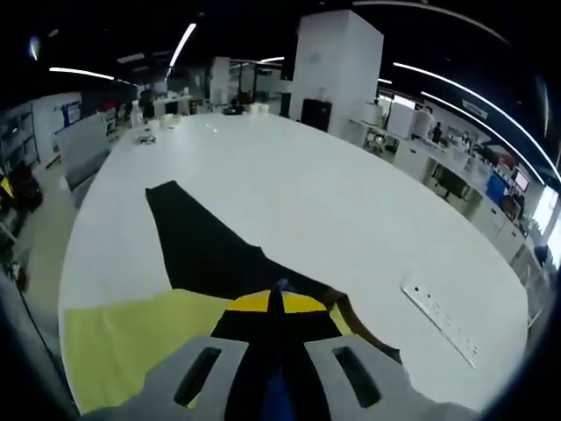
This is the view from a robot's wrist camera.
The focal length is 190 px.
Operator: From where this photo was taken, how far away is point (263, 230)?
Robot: Roughly 33.0 cm.
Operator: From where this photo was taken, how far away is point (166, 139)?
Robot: Roughly 72.4 cm.
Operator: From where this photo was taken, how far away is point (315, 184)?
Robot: Roughly 48.0 cm.
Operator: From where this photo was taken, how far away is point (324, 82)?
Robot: Roughly 214.2 cm.
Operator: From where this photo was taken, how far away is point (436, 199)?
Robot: Roughly 52.8 cm.
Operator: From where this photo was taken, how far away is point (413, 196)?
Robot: Roughly 50.8 cm.
